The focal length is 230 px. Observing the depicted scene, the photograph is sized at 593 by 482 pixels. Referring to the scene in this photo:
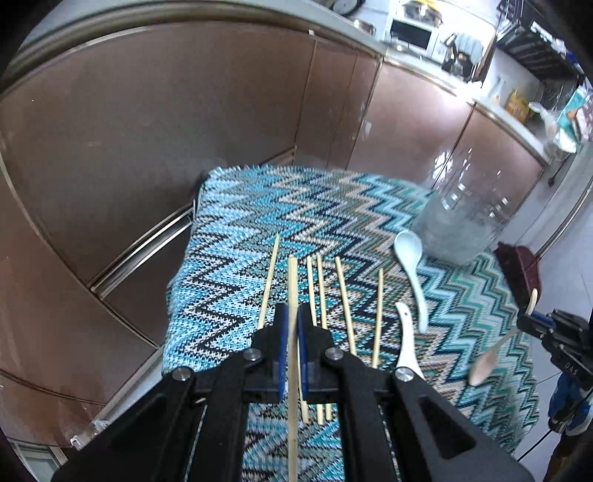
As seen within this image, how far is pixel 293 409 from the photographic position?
114 millimetres

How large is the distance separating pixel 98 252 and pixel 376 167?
1163 mm

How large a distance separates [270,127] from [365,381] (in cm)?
48.6

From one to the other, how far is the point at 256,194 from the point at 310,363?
0.308 m

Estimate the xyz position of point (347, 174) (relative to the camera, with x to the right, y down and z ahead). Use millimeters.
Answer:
(103, -144, 414)

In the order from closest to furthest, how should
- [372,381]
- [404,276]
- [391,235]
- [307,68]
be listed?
[372,381] < [404,276] < [391,235] < [307,68]

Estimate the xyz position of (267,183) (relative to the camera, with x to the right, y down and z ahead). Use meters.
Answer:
(-0.045, -0.111, 0.368)

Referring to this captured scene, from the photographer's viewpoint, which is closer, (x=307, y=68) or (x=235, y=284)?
(x=235, y=284)

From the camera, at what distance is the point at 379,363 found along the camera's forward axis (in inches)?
8.36

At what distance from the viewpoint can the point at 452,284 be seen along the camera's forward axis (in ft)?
0.974

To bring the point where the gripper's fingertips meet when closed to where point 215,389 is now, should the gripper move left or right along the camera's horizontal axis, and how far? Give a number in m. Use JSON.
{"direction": "left", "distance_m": 0.024}

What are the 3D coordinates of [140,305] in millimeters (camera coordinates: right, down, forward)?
(-295, 108, 357)

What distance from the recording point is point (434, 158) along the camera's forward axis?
2.767 ft

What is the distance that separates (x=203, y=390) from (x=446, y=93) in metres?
1.119

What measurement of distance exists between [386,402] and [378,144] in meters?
1.139

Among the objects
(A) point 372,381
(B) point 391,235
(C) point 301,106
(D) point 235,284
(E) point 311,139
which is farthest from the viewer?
(E) point 311,139

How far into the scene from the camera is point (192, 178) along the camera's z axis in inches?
13.36

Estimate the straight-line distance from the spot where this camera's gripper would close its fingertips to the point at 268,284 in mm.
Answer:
124

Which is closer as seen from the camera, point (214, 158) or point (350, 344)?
point (350, 344)

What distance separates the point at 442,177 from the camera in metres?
0.872

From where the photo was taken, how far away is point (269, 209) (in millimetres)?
329

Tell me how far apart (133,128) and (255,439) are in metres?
0.357

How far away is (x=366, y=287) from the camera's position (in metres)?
0.272

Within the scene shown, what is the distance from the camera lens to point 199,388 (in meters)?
0.061

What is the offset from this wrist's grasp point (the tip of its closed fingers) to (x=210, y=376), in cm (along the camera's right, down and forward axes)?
(-2.9, 1.0, -6.3)

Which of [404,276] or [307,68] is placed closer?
[404,276]

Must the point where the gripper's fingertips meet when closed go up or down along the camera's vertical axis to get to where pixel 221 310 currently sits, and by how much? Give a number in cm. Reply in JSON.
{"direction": "down", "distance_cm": 3.0}
